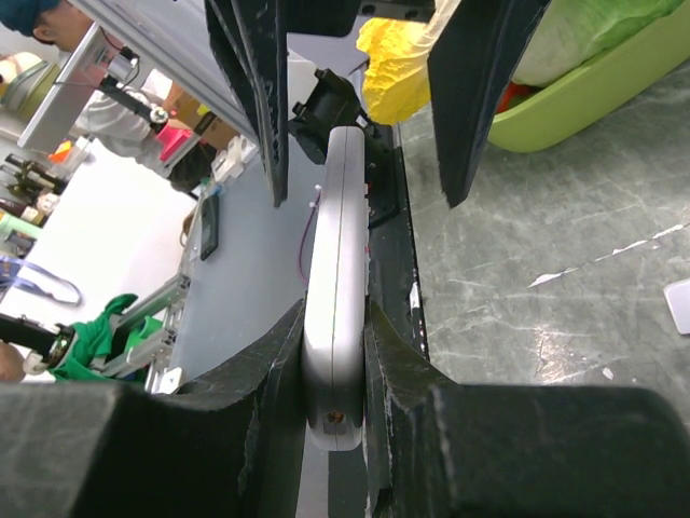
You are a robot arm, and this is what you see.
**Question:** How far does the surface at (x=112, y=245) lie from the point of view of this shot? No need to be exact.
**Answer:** Close to 235 centimetres.

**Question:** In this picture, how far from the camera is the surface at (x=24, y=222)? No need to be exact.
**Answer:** 218 centimetres, roughly.

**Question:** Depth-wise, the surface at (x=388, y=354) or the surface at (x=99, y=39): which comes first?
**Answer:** The surface at (x=388, y=354) sits closer.

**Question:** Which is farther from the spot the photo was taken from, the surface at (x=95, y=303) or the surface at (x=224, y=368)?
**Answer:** Probably the surface at (x=95, y=303).

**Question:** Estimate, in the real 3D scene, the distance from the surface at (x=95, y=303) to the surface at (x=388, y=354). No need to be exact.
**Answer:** Straight line: 247 centimetres.

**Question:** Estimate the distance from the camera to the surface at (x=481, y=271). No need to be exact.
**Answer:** Depth: 39 centimetres.

